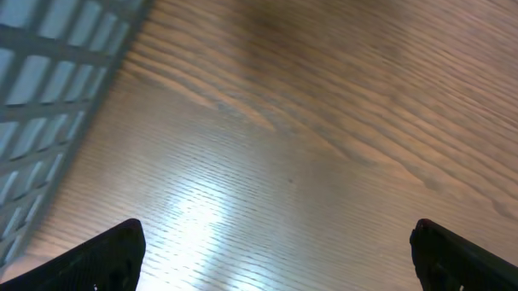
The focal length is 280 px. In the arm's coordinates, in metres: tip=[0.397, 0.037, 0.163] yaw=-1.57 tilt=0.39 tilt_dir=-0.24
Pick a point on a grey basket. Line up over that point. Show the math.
Grey basket: at (71, 22)
Where the gripper would land: (257, 158)
Error right in the image ≈ -0.101 m
Error up in the image ≈ 0.089 m
Image right, in the arm's axes = (cos(yaw), sin(yaw)) = (cos(-1.57), sin(-1.57)) = (0.001, -1.000)
Image up, in the arm's axes = (-sin(yaw), cos(yaw)) = (1.000, 0.001)
Move = error right · image right + error up · image up = -0.101 · (0.001, -1.000) + 0.089 · (1.000, 0.001) = (0.089, 0.101) m
Target = tip + move = (0.397, 0.037) + (0.089, 0.101) = (0.486, 0.138) m
Distance to move = √(0.089² + 0.101²) = 0.135 m
Lined up before moving (within 0.02 m)? 0.135 ≥ 0.02, so no
